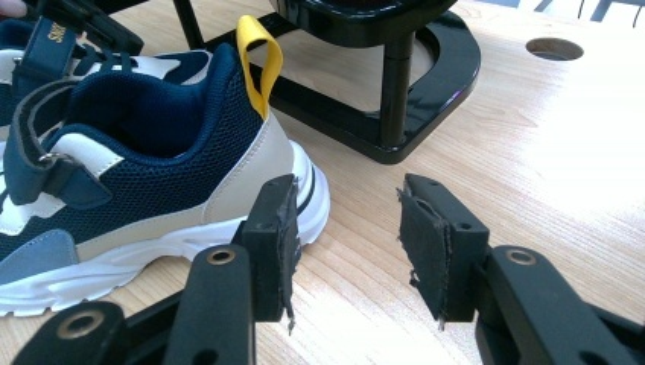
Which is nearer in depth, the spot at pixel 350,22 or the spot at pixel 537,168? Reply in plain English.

Of the spot at pixel 350,22 and the spot at pixel 537,168, the one in front from the camera's view is the spot at pixel 350,22.

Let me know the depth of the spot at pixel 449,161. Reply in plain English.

The spot at pixel 449,161 is at a depth of 233 mm.

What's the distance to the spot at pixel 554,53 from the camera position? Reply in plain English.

The depth of the spot at pixel 554,53 is 324 mm.

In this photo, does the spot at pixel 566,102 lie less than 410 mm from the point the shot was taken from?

yes

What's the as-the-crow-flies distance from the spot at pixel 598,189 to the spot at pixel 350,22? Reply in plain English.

The distance separating the spot at pixel 598,189 and the spot at pixel 350,22 is roughly 185 mm.

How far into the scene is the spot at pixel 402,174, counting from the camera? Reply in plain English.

The spot at pixel 402,174 lies at roughly 228 mm from the camera.

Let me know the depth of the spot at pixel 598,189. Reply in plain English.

The estimated depth of the spot at pixel 598,189 from the camera is 207 mm.

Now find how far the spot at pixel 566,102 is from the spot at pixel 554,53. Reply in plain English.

The actual distance between the spot at pixel 554,53 and the spot at pixel 566,102 is close to 89 mm.

